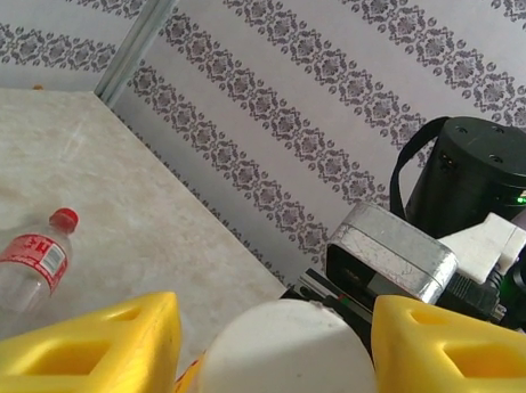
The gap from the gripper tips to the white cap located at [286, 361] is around 21 mm.
